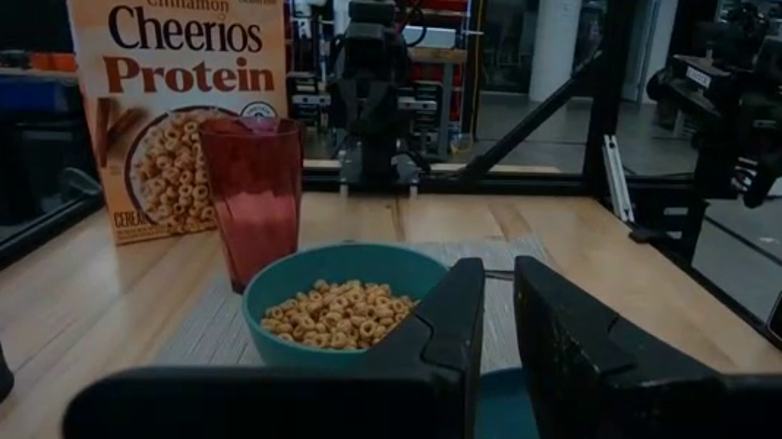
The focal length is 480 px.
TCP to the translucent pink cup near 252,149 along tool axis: 285 millimetres
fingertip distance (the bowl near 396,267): 310 millimetres
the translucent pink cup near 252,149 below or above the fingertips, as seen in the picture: above
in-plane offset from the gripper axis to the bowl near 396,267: 69 millimetres left, then 139 millimetres down
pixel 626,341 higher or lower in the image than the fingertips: lower
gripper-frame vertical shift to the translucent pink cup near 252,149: 40 millimetres down
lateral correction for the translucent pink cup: left
